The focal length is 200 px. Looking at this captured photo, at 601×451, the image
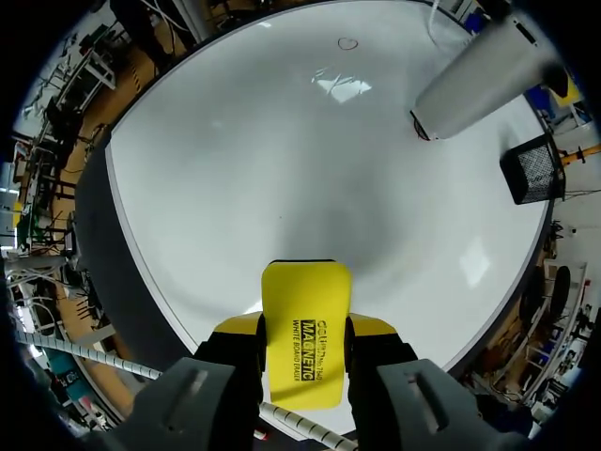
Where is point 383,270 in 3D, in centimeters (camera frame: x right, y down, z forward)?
(7.0, 3.6, 16.6)

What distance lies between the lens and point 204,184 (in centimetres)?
17.2

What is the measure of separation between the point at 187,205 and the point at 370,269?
185mm

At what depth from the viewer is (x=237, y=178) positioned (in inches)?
6.75

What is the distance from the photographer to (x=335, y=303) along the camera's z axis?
0.091 m

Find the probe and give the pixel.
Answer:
(478,79)

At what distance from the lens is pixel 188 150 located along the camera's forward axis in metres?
0.174

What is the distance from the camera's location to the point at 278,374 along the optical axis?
0.090m

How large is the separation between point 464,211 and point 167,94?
0.408 metres

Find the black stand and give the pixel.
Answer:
[533, 169]

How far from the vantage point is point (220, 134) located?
0.569 ft

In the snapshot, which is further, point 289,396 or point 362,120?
point 362,120

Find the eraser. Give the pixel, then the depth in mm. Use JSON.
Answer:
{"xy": [302, 290], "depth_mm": 91}

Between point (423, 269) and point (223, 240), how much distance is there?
19.1 cm

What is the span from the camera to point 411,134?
0.168 m

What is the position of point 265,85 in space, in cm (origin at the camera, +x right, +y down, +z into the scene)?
(-4.5, -16.1, 17.4)

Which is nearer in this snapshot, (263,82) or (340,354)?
(340,354)

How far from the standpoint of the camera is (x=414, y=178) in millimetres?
167

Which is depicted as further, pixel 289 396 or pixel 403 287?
pixel 403 287

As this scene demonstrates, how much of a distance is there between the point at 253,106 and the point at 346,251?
173 millimetres
